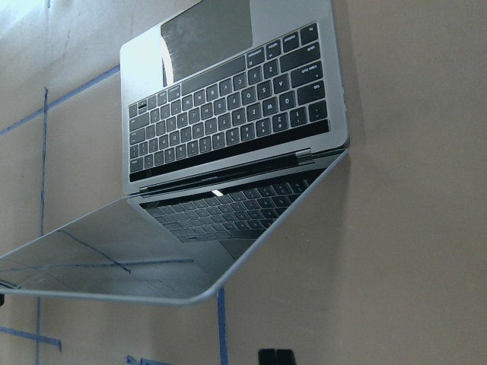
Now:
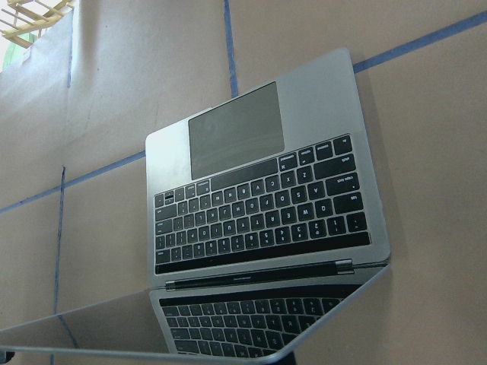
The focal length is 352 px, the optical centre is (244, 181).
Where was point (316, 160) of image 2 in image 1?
[283, 53]
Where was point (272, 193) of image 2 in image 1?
[239, 91]
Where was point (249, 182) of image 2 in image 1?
[217, 83]
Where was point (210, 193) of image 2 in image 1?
[180, 98]
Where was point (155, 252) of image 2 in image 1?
[129, 162]
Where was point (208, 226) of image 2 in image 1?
[178, 130]
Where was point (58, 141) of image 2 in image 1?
[40, 64]
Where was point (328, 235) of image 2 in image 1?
[290, 127]
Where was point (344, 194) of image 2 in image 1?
[307, 84]
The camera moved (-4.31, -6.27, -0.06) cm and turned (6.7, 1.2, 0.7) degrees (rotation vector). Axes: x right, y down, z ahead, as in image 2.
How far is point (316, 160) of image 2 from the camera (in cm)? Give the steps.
Match in image 1: (283, 53)
Lens distortion: small
Without the rotation = (283, 53) rotated by (-6.7, -1.2, -0.7) degrees = (273, 98)
Shift in y = 98 − 160 = -62 px
Pixels from centre = 98 − 181 = -83 px
Depth = (focal length × move down − pixels from centre × move ahead) ÷ shift = (352 × (-6.27) − (-83) × (-0.06)) ÷ (-62) = (-2207.04 − 4.98) ÷ (-62) = -2212.02 ÷ (-62) = 35.7 cm
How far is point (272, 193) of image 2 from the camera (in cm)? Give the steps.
Match in image 1: (239, 91)
Lens distortion: small
Without the rotation = (239, 91) rotated by (-6.7, -1.2, -0.7) degrees = (231, 134)
Shift in y = 134 − 193 = -59 px
Pixels from centre = 134 − 181 = -47 px
Depth = (focal length × move down − pixels from centre × move ahead) ÷ shift = (352 × (-6.27) − (-47) × (-0.06)) ÷ (-59) = (-2207.04 − 2.82) ÷ (-59) = -2209.86 ÷ (-59) = 37.5 cm
